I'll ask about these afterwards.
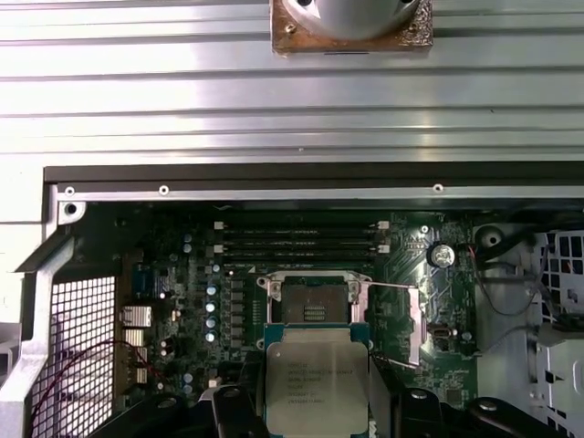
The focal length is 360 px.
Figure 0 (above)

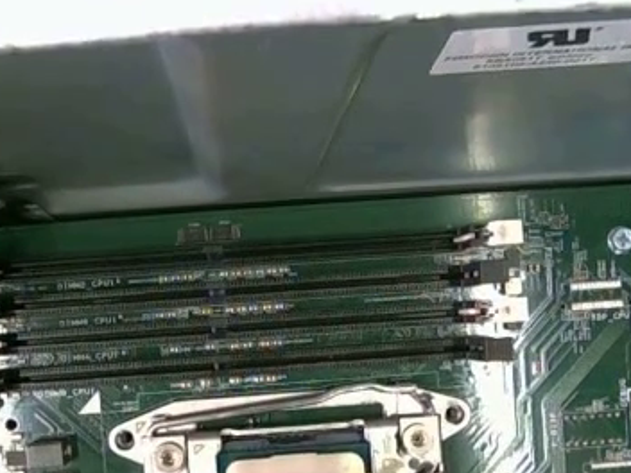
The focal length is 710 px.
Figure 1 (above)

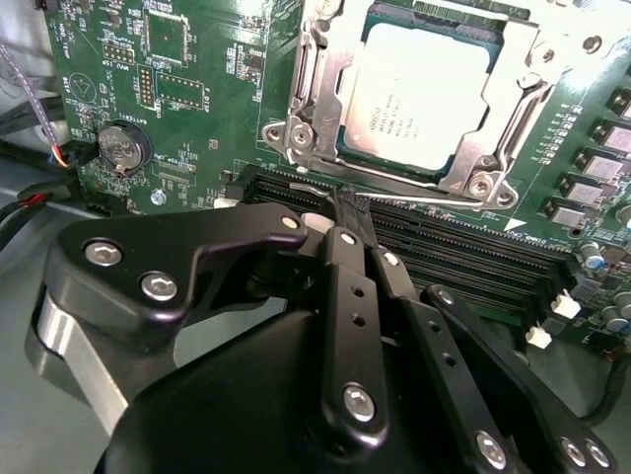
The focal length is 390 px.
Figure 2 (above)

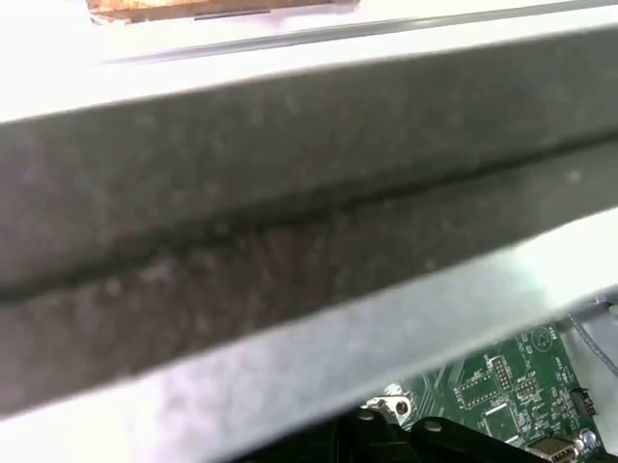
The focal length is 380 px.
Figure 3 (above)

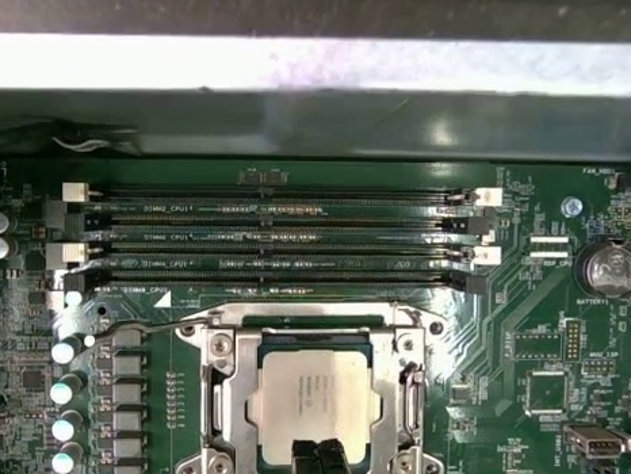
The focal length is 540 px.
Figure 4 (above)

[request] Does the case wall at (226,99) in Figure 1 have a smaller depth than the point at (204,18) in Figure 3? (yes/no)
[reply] Yes
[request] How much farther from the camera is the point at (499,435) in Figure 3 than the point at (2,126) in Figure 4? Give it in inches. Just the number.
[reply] 1.2
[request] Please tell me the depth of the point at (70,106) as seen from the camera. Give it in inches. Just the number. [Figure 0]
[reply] 14.5
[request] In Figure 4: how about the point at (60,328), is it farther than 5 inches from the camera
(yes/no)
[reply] Yes
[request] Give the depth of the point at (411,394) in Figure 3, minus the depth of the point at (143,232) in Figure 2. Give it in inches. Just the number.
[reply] 3.5
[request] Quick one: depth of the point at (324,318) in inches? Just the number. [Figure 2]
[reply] 3.3
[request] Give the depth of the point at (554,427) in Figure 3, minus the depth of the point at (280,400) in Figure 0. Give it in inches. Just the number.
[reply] 1.4
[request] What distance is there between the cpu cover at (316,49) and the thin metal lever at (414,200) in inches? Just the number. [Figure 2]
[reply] 2.7
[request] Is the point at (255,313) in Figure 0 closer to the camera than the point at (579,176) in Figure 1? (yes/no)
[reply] No
